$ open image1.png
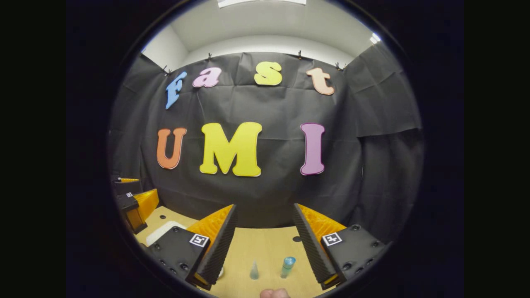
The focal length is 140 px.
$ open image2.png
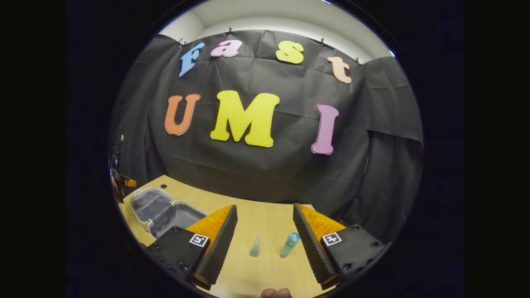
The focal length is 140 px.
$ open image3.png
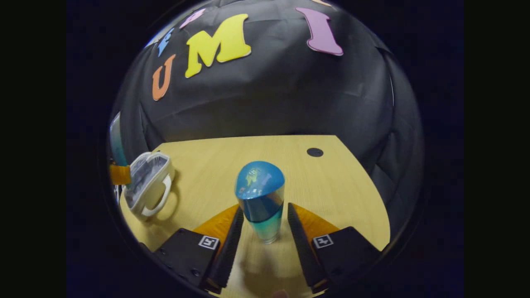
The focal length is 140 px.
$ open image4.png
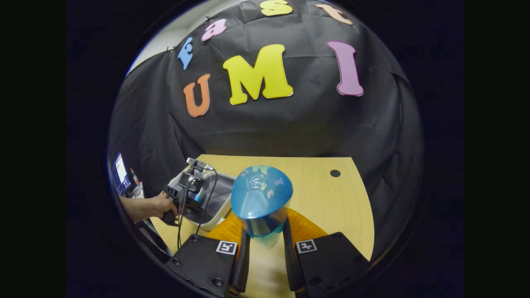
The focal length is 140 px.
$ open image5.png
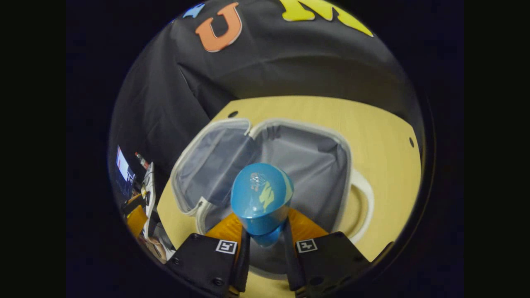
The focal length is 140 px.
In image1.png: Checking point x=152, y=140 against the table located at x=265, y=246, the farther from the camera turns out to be point x=152, y=140.
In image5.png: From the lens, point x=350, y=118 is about 35 centimetres away.
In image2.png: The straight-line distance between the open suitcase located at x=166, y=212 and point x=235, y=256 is 34 centimetres.
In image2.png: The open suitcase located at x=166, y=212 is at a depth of 41 centimetres.
